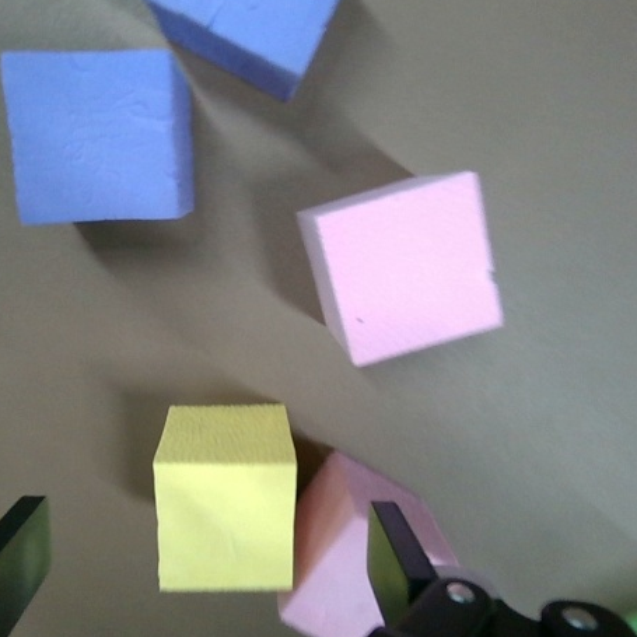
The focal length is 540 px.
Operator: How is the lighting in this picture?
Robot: The light is fairly dim and uneven, with soft shadows falling on the grey surface.
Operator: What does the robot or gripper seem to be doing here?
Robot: It seems to be reaching in to pick up or sort foam-like blocks.
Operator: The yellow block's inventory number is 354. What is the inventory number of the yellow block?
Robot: 354
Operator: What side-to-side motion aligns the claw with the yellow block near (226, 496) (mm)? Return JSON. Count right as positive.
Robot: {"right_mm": 3}
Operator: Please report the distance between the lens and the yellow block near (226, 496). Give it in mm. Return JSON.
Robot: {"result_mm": 227}
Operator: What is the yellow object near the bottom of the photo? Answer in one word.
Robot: Block
